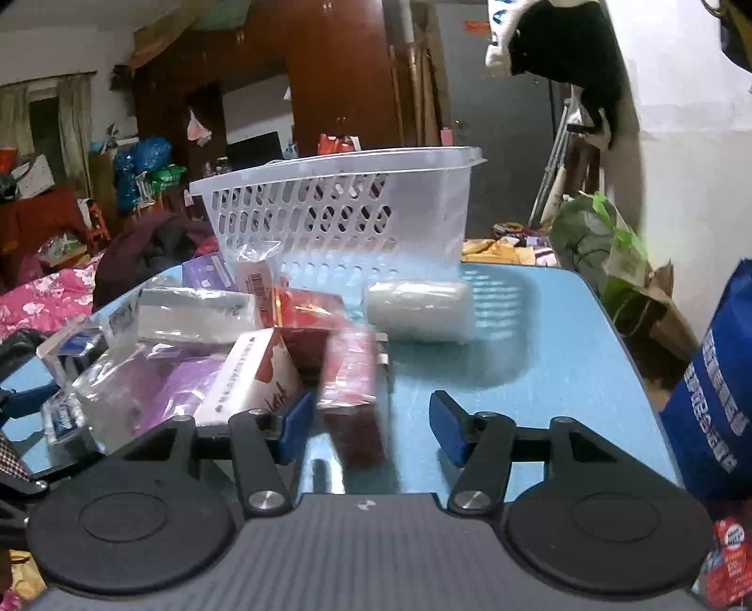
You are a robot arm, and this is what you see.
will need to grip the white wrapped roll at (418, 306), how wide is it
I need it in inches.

1.6

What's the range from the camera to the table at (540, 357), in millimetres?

217

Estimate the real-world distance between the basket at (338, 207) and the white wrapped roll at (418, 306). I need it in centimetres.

10.5

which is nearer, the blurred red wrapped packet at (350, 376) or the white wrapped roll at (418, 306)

blurred red wrapped packet

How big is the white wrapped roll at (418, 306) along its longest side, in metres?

0.070

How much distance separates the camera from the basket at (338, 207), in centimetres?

26.4

